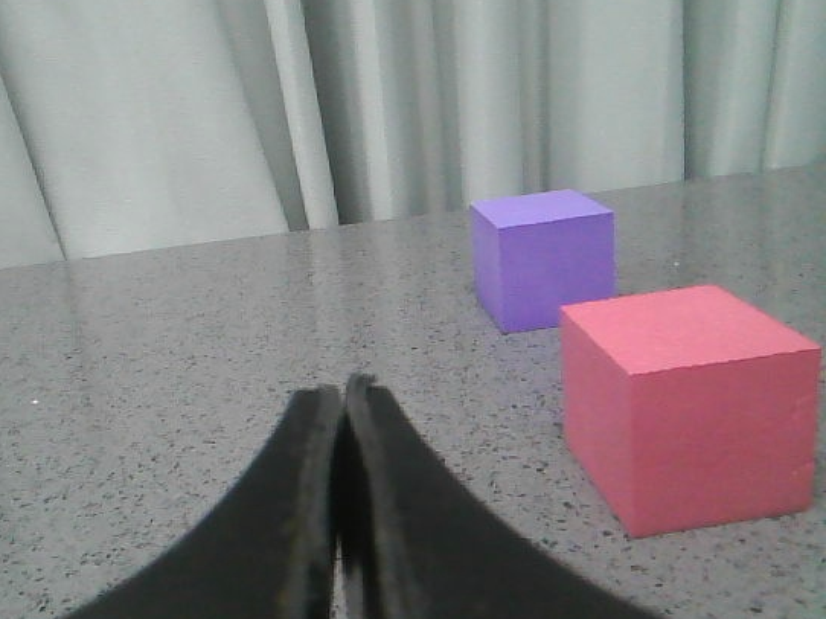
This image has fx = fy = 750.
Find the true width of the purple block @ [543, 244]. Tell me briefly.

Best guess: 77 mm.

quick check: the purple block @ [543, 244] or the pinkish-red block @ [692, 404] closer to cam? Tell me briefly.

Should be the pinkish-red block.

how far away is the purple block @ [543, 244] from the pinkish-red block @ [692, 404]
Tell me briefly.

Just about 165 mm.

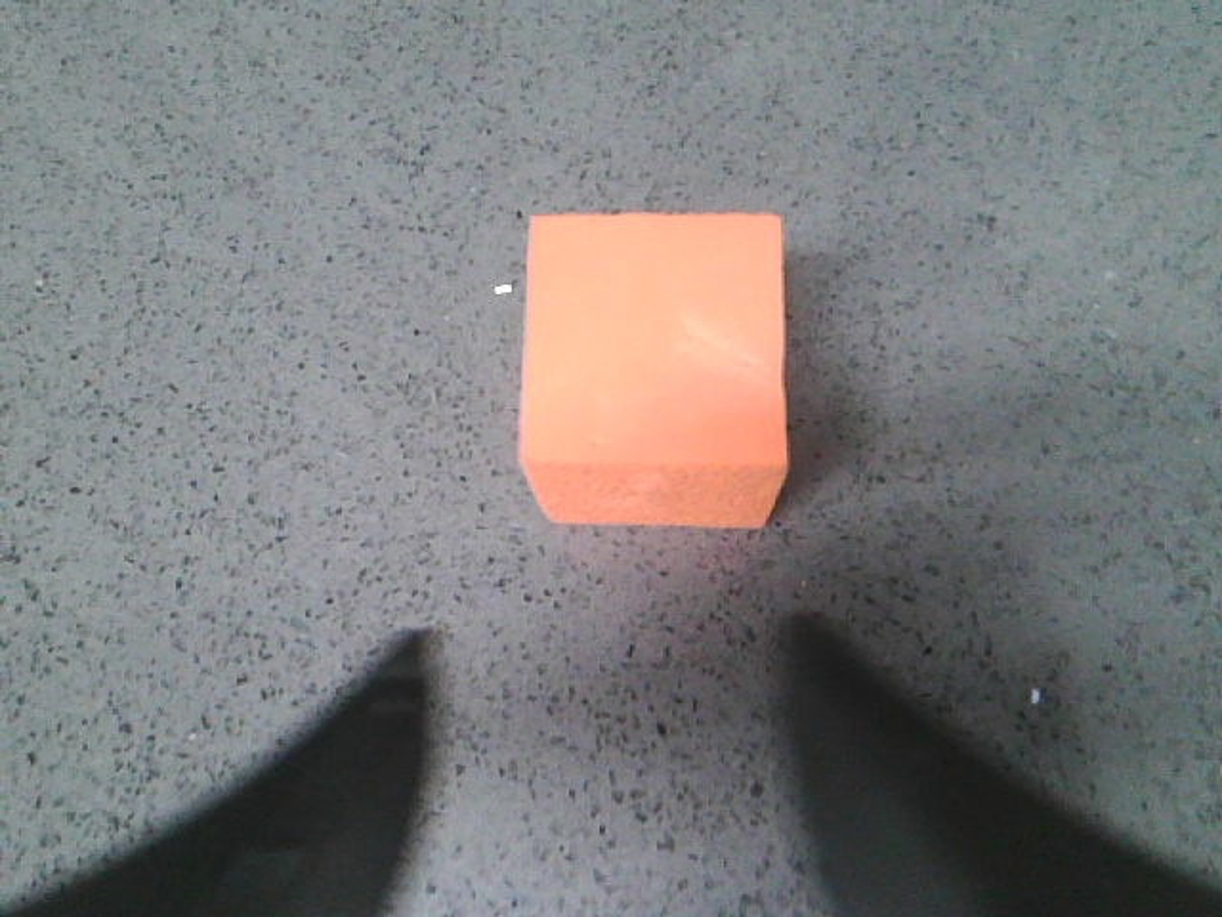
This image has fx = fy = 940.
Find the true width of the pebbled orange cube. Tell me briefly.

Best guess: 58 mm.

